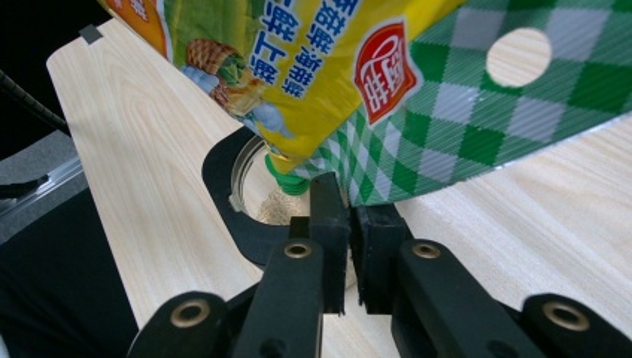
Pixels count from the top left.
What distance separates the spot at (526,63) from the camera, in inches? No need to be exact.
~10 inches

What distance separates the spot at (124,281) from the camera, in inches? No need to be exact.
~9 inches

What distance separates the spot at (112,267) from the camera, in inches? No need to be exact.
~13 inches

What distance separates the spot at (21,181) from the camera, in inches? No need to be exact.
~49 inches

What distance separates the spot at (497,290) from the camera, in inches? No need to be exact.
~7 inches

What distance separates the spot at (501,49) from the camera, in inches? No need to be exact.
~10 inches

